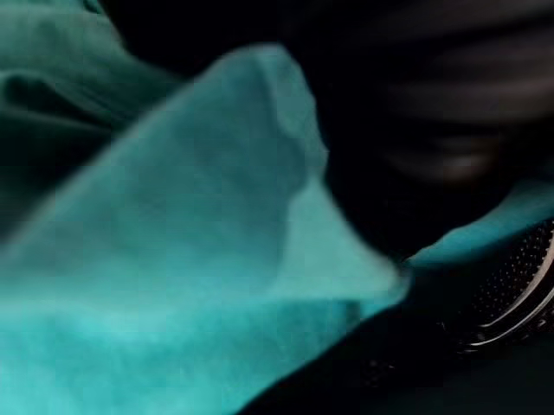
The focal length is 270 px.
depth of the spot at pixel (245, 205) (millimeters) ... 75
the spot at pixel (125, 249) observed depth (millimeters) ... 68
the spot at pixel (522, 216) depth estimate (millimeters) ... 117
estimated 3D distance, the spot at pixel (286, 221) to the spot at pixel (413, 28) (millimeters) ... 55
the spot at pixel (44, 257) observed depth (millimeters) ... 63
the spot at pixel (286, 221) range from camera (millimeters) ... 79
